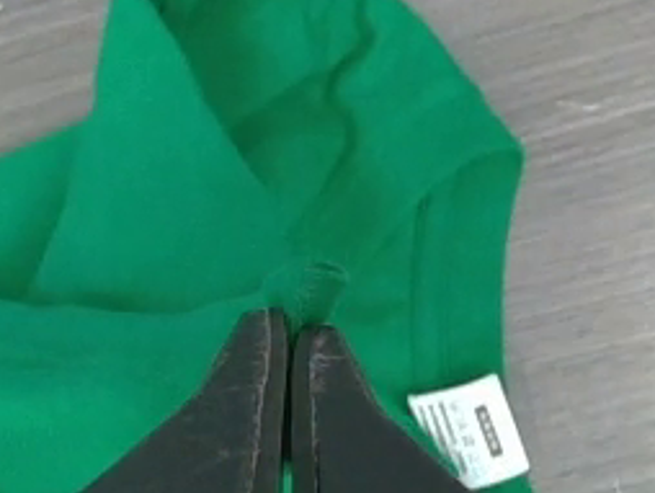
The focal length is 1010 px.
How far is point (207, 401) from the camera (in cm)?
10.7
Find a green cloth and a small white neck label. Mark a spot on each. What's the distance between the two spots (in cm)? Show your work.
Green cloth: pixel (284, 145), depth: about 30.5 cm
Small white neck label: pixel (468, 422), depth: about 28.8 cm
Difference across the image: about 9.6 cm
Depth difference = 30.5 - 28.8 = 1.7 cm
Distance = sqrt(difference across the image^2 + depth difference^2) = sqrt(9.6^2 + 1.7^2) = 9.7 cm
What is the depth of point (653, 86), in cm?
29.8
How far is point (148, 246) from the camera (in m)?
0.30
